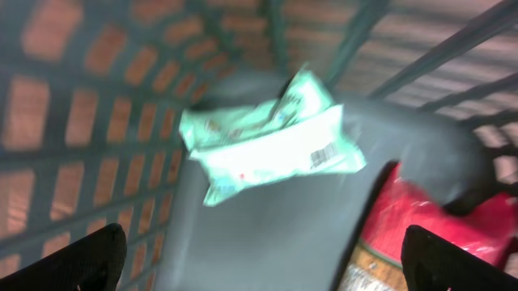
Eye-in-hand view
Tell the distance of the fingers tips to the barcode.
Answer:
10.2 cm.
